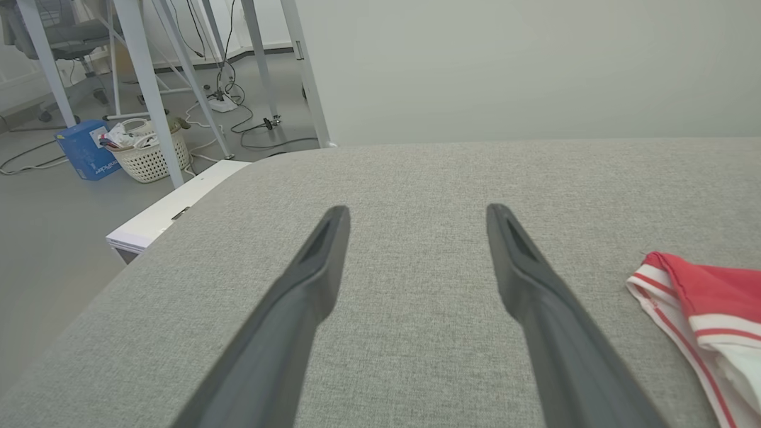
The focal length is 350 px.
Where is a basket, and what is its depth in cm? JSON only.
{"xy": [141, 162], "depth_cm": 125.4}
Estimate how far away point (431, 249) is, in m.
0.28
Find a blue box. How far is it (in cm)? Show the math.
Location: (94, 162)
Opposite edges: (78, 125), (101, 177)
Span in the image = sqrt((101 - 78)^2 + (177 - 125)^2) = 57 px
Physical span ≈ 22.1 cm
Distance = focal length * physical span / span in the image = 350 * 22.1 / 57 = 135.7 cm
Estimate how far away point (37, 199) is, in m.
1.41
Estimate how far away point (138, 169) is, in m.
1.27
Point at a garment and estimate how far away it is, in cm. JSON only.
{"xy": [759, 325], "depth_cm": 17.2}
